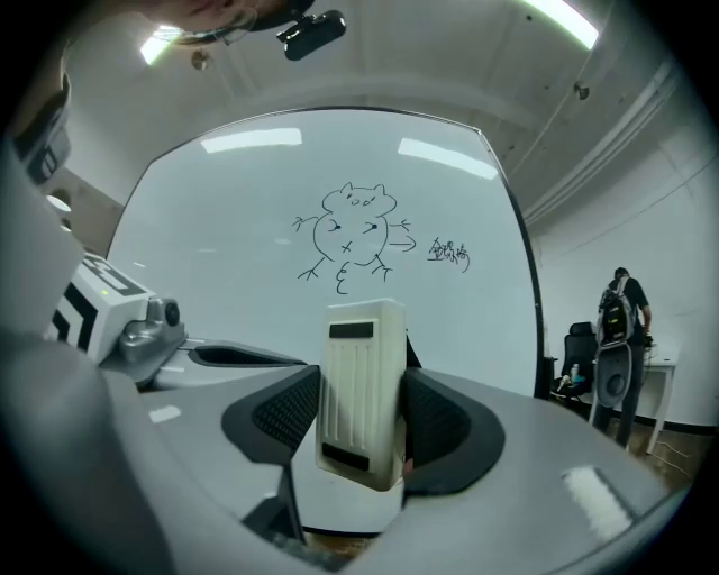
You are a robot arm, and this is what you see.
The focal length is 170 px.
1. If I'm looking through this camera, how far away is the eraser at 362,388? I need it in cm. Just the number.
8.3
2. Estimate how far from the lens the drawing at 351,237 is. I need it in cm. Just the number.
22.5
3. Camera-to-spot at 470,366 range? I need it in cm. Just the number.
18.6
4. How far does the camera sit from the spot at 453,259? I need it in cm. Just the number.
22.2
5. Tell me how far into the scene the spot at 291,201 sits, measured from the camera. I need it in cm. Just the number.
23.8
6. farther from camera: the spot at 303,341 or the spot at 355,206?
spot at 355,206
